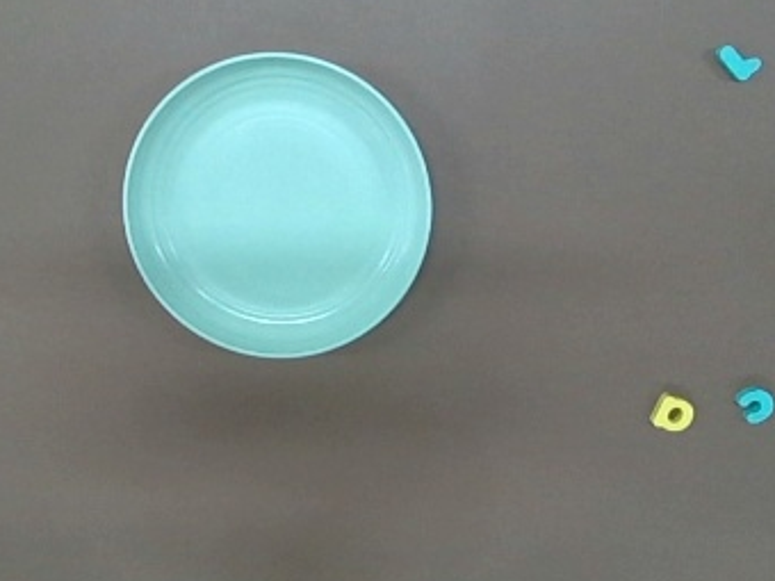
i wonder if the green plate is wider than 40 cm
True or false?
False
